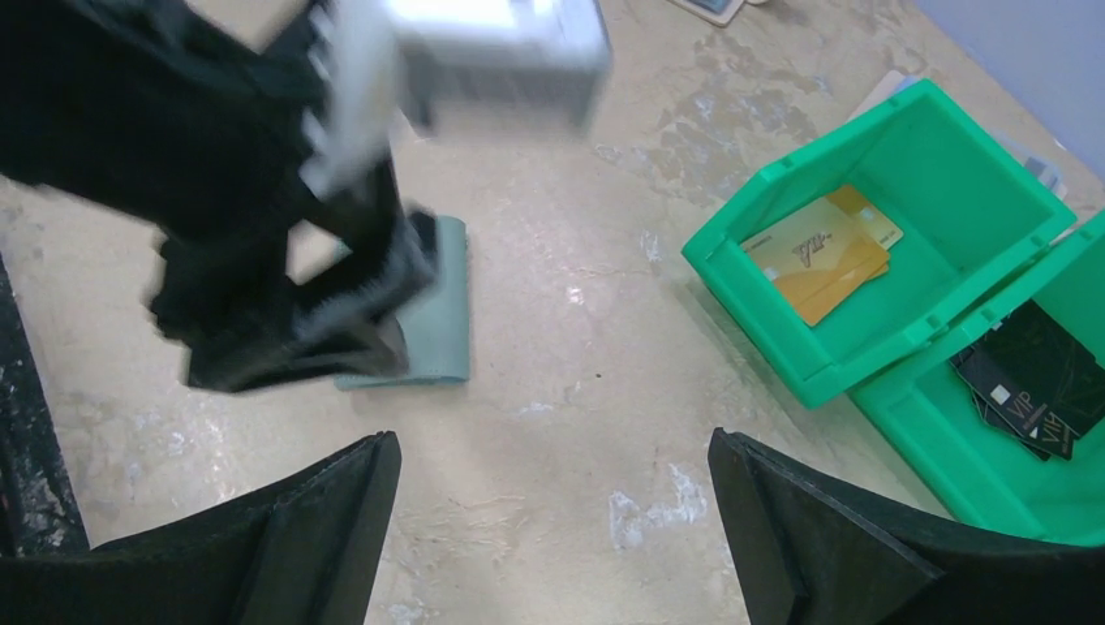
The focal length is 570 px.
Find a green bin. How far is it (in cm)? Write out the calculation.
Location: (980, 218)
Edges: (748, 335), (991, 140)
Size in the image = sqrt((991 - 748)^2 + (335 - 140)^2) = 312 px
Physical size ≈ 18.6 cm
Depth = focal length * physical size / size in the image = 570 * 18.6 / 312 = 34.0 cm
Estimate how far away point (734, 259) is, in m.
0.329
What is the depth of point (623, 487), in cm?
31.9
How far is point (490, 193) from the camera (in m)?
0.384
